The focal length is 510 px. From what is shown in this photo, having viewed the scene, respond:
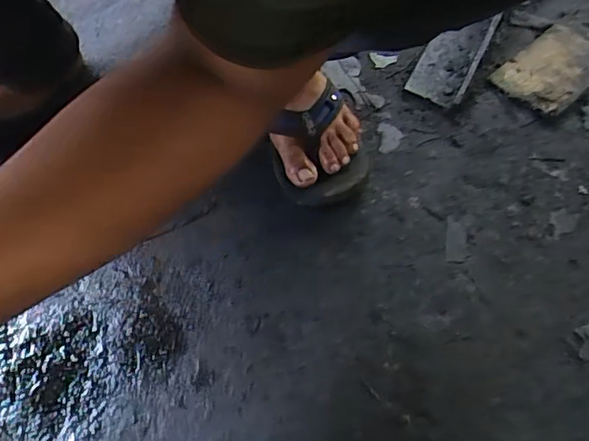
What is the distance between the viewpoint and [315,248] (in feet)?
1.75

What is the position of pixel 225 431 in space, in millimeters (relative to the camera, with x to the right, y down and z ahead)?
(-62, 189, 449)

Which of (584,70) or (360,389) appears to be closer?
(360,389)

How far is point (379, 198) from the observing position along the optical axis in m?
0.56

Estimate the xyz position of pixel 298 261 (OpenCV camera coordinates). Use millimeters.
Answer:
(4, 43, 530)

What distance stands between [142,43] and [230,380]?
0.45 meters

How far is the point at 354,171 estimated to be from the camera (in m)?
0.56

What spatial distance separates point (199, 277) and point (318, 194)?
15.2 cm

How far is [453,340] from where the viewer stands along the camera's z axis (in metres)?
0.51

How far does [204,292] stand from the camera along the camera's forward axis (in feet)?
1.67

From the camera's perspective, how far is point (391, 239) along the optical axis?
0.55 meters

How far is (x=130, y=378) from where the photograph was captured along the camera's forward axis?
46.2cm

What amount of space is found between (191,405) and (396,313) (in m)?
0.22

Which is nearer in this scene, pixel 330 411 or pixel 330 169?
pixel 330 411

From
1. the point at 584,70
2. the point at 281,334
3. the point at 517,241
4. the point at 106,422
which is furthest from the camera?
the point at 584,70

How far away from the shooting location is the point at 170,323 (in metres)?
0.49

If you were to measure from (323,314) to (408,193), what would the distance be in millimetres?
175

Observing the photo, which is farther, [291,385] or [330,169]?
[330,169]

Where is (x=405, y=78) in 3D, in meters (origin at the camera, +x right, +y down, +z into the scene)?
(0.143, -0.184, 0.659)

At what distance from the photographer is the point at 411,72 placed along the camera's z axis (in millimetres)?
661

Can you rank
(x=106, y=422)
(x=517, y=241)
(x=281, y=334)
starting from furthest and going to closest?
(x=517, y=241)
(x=281, y=334)
(x=106, y=422)

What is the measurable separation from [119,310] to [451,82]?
479 millimetres

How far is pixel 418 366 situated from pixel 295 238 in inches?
6.93
